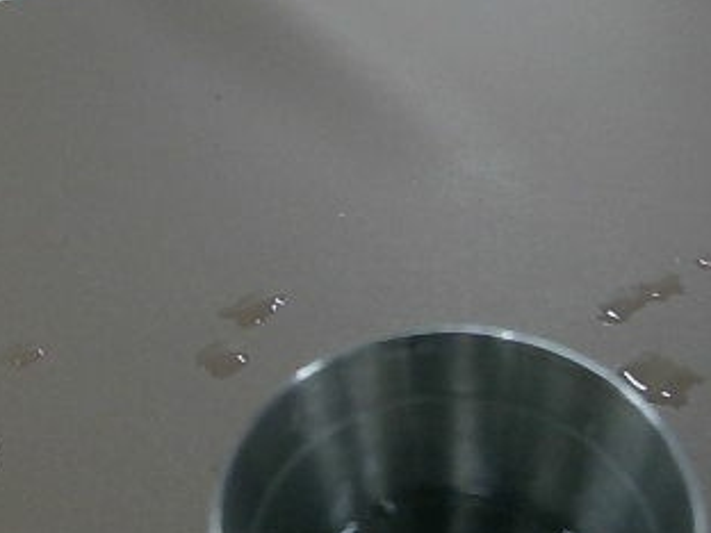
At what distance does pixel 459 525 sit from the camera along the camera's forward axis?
0.13m

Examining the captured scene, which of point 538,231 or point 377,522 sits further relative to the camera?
point 538,231

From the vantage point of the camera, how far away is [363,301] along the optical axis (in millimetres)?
305

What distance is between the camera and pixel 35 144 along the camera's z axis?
1.255 ft

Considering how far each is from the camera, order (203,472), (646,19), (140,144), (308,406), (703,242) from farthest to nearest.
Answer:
(646,19), (140,144), (703,242), (203,472), (308,406)

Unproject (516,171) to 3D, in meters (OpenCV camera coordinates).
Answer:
(0.054, -0.032, 0.355)

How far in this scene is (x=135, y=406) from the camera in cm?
27.6

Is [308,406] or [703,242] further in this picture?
[703,242]

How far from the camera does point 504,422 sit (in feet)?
0.41

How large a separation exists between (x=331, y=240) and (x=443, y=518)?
0.659 feet

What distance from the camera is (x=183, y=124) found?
390 mm

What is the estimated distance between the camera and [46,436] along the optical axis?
0.27m

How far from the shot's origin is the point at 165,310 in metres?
0.31

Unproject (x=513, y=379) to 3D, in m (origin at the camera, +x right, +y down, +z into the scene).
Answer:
(0.018, 0.013, 0.121)

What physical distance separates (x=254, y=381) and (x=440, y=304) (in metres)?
0.06

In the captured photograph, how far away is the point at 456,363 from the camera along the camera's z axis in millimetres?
122

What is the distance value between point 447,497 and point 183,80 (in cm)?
31.1

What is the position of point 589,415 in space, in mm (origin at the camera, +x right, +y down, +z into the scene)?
(26, 17, 117)

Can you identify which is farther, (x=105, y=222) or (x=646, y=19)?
(x=646, y=19)

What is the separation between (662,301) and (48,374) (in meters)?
0.17

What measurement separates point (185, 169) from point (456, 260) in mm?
105

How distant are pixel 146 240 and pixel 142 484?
9.9cm

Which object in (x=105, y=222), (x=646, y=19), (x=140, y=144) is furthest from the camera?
(x=646, y=19)
